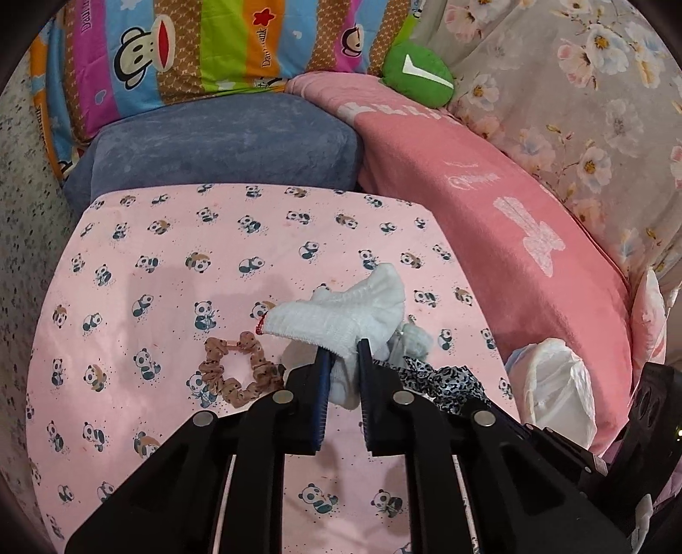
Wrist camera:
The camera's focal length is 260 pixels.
lens-to-spot at pixel (195,446) distance	2.1 inches.
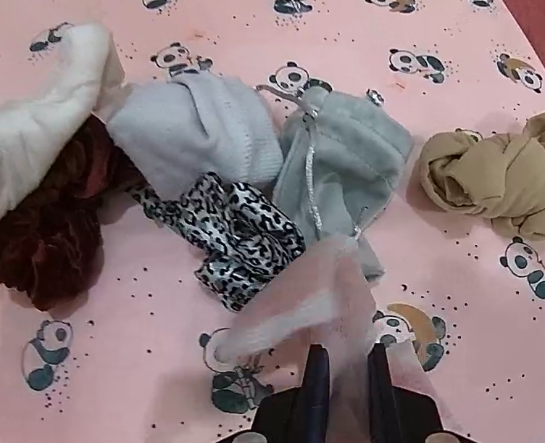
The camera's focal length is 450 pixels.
lens-to-spot at pixel (245,90) distance	7.2 inches.
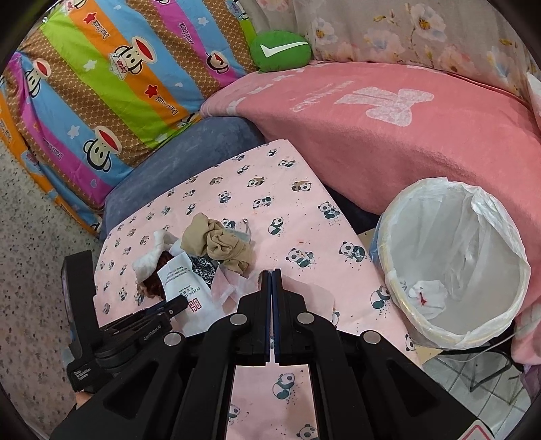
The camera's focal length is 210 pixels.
lens-to-spot at pixel (174,152) distance	30.4 inches.
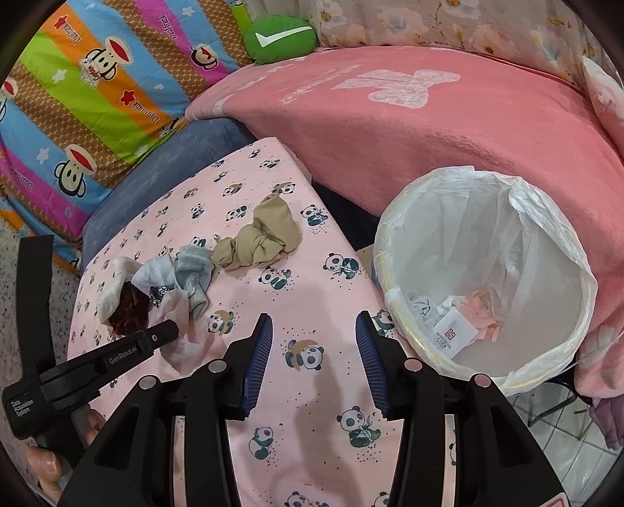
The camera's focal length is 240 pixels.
lens-to-spot at pixel (445,159) distance	11.3 inches.
